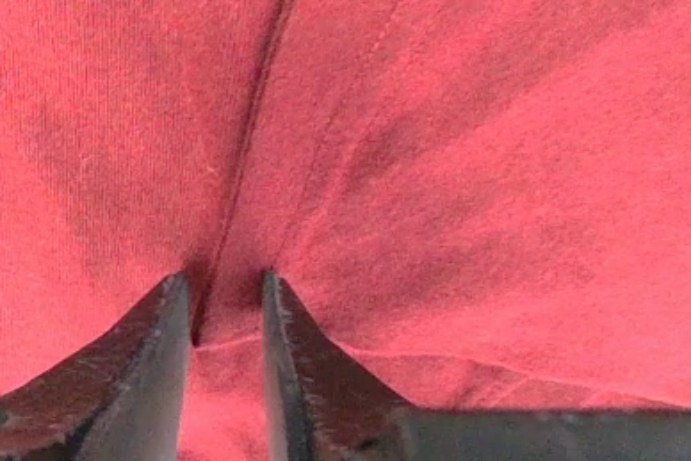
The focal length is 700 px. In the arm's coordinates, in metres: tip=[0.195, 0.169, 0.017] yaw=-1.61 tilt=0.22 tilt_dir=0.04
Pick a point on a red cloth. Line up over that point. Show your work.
Red cloth: at (440, 52)
Spot straight below the gripper: (222, 283)
Gap right in the image ≈ 0.038 m
Gap up in the image ≈ 0.055 m
Image right, in the arm's axes = (cos(yaw), sin(yaw)) = (cos(-1.61), sin(-1.61)) = (-0.039, -0.999)
Image up, in the arm's axes = (-sin(yaw), cos(yaw)) = (0.999, -0.039)
Move = gap right × image right + gap up × image up = 0.038 × (-0.039, -0.999) + 0.055 × (0.999, -0.039) = (0.053, -0.040) m
Target = tip + move = (0.195, 0.169) + (0.053, -0.040) = (0.248, 0.129) m
Length of the move = √(0.053² + (-0.040)²) = 0.066 m
Already lined up (within 0.02 m)? 0.066 ≥ 0.02, so no
